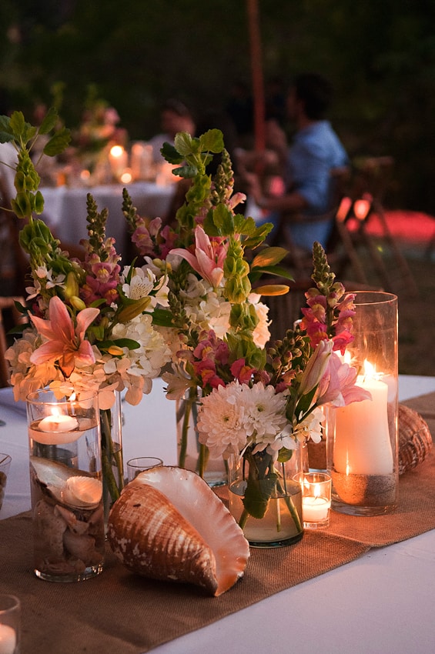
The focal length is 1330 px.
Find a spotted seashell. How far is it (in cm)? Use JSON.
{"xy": [178, 531], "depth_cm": 152.3}
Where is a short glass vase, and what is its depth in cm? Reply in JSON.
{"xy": [65, 485], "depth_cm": 154.8}
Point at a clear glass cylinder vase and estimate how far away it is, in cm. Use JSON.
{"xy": [367, 417], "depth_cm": 175.1}
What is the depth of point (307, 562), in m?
1.624
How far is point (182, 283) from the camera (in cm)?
169.2
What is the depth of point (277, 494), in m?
1.639
